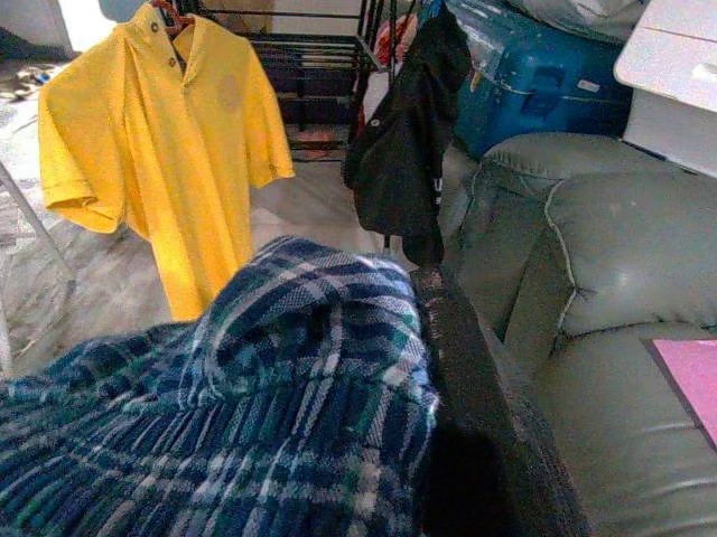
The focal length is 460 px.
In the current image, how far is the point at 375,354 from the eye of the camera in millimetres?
67

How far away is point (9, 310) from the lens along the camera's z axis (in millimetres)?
1022

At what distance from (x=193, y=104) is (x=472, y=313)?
67.4cm

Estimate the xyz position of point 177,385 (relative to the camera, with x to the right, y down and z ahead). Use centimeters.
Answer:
(-3.3, 2.3, 8.2)

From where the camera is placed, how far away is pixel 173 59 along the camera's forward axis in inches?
24.18

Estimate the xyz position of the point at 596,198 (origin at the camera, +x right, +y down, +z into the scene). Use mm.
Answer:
(343, -88, 649)

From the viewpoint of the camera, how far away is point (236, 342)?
0.247 feet

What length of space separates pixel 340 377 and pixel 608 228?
65.0 centimetres

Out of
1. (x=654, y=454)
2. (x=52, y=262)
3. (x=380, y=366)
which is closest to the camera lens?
(x=380, y=366)

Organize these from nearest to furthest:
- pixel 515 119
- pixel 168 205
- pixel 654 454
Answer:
pixel 654 454, pixel 168 205, pixel 515 119

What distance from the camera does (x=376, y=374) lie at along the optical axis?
0.212 ft

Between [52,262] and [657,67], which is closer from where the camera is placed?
[657,67]

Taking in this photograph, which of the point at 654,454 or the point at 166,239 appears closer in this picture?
the point at 654,454

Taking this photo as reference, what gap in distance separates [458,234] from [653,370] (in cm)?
47.0

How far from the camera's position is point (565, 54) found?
2.687ft

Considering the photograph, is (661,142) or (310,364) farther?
(661,142)

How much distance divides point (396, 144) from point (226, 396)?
618 mm

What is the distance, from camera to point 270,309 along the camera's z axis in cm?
7.3

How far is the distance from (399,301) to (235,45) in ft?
2.417

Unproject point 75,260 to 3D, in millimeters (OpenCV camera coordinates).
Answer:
(-730, 1, 1152)

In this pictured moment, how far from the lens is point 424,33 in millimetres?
653

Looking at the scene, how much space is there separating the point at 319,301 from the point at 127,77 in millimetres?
622

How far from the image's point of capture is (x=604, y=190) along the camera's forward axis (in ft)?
2.161
